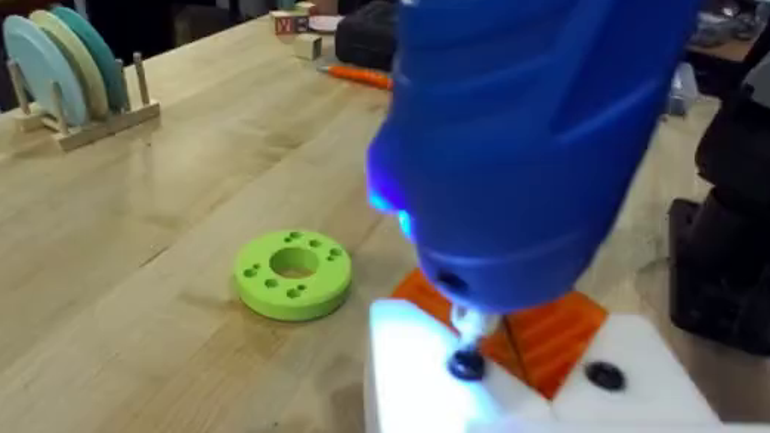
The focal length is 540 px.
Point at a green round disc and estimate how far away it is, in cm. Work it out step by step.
Location: (294, 263)
Opposite edges: (234, 275), (351, 275)
Span in pixels = 351 - 234 = 117 px
Physical span ≈ 8.6 cm
Depth = focal length * physical span / span in pixels = 540 * 8.6 / 117 = 39.7 cm
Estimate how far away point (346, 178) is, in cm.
55.4
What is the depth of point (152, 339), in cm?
36.5
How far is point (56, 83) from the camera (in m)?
0.531
